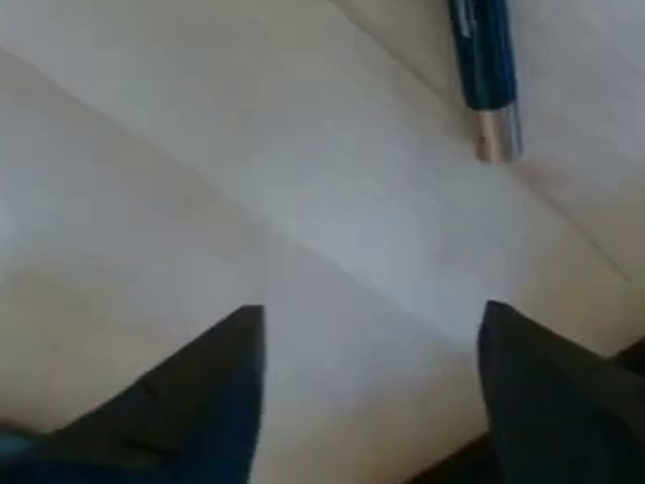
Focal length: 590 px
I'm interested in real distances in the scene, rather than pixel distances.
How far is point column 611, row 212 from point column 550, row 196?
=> Around 0.020 m.
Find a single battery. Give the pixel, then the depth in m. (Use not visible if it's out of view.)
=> column 481, row 46, 0.118 m
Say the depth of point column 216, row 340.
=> It's 0.086 m away.
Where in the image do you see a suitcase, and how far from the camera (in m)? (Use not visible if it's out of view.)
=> not visible
